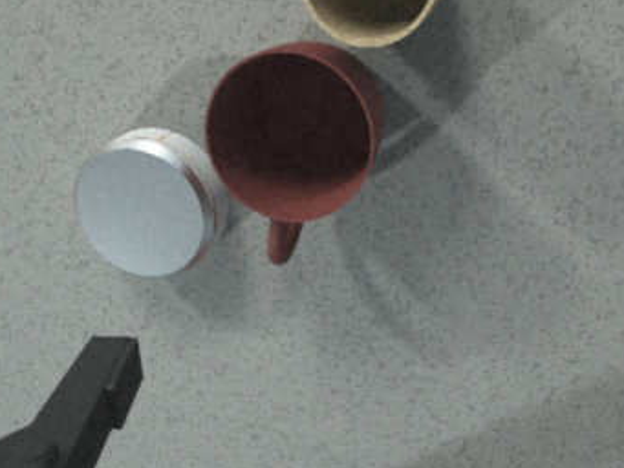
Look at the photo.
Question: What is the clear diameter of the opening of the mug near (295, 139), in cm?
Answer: 7.8 cm

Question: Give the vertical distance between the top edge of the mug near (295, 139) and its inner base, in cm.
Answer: 6.6 cm

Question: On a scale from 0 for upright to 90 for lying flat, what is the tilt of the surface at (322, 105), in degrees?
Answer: 90°

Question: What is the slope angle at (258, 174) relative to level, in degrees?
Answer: 86°

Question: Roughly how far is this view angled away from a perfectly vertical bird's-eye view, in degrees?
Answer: 26°

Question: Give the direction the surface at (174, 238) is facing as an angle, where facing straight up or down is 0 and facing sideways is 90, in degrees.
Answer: 0°

